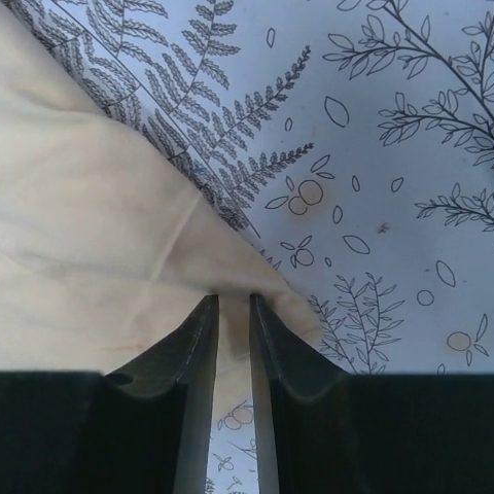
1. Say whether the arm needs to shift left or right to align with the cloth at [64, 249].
left
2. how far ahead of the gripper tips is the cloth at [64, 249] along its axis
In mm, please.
16mm
